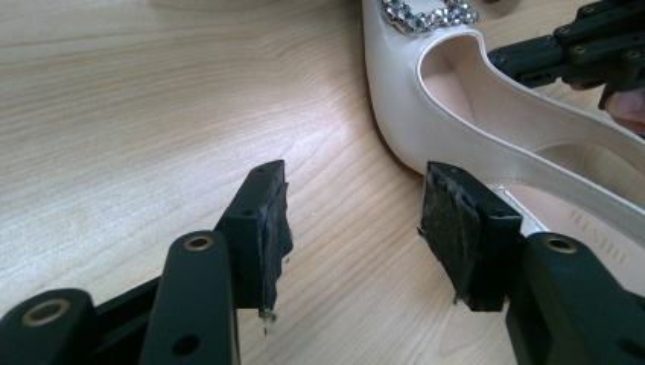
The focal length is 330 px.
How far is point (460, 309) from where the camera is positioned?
0.179 m

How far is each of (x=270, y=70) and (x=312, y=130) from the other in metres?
0.039

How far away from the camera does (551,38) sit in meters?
0.195

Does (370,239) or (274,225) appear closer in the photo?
(274,225)

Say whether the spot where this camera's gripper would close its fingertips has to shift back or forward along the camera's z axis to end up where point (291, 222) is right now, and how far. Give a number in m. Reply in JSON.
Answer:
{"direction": "forward", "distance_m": 0.044}

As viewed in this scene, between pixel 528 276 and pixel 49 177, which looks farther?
pixel 49 177

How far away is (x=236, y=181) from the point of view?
0.496 feet

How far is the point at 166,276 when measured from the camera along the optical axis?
0.061 metres

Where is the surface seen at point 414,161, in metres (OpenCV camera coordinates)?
(0.049, -0.011, 0.177)

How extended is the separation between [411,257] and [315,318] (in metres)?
0.062

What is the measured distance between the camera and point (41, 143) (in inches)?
4.94

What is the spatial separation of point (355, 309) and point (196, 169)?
97 millimetres

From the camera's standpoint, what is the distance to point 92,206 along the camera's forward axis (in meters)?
0.126

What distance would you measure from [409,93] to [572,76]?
4.02 inches

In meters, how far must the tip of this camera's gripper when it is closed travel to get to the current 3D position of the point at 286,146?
0.065

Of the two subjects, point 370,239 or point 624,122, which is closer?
point 370,239

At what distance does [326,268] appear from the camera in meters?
0.156

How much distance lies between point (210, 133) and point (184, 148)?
0.046 ft

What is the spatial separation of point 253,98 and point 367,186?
7.5cm

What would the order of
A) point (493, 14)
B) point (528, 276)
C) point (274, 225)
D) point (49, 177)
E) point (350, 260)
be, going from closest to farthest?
point (528, 276) → point (274, 225) → point (49, 177) → point (350, 260) → point (493, 14)

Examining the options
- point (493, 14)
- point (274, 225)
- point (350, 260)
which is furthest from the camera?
point (493, 14)

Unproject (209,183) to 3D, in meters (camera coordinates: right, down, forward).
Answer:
(-0.050, 0.000, 0.146)

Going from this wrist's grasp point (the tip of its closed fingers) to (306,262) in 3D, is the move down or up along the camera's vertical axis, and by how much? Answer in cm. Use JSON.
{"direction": "down", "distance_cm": 3.5}

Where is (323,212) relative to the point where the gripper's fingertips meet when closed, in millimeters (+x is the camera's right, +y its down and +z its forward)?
(-10, 13, 53)

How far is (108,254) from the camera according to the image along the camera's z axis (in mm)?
123

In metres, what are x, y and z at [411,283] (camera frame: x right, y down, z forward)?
(0.046, 0.053, 0.172)

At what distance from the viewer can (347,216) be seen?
16.9cm
